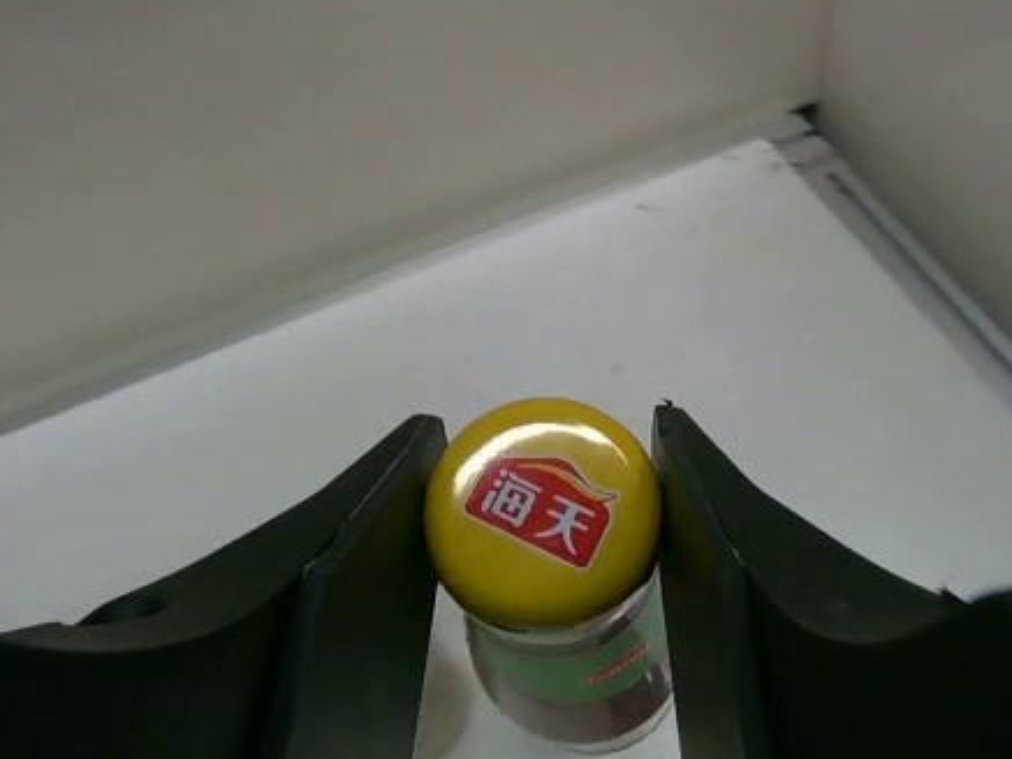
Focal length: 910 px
**Question:** What would you say the width of the yellow-capped bottle is, in centimeters? No need to be exact. Tell me briefly.
**Answer:** Measured across, the yellow-capped bottle comes to 3 centimeters.

**Question:** Please tell me the depth of the yellow-capped bottle as seen from the camera. In centimeters, please. No need to be exact. Tell me briefly.
**Answer:** The yellow-capped bottle appears at a camera distance of 12 centimeters.

